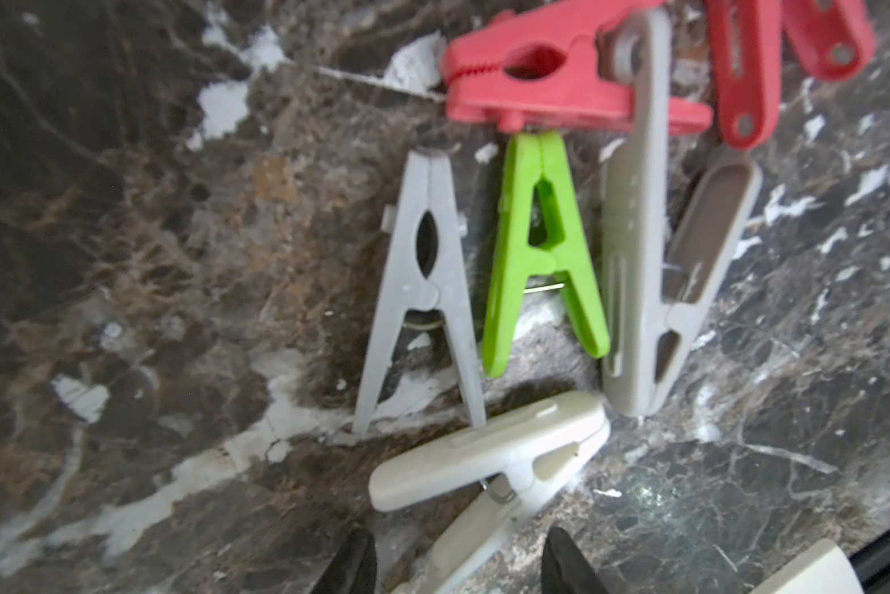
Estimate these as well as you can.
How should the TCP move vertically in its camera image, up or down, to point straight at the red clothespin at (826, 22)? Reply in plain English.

Needs to go up.

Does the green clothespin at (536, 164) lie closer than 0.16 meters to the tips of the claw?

Yep

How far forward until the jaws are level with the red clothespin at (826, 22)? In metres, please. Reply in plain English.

It's 0.041 meters.

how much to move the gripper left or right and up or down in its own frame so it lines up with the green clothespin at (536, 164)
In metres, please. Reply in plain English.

The gripper should go 0.016 meters right and 0.082 meters up.

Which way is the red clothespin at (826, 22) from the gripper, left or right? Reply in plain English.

The red clothespin at (826, 22)? right.

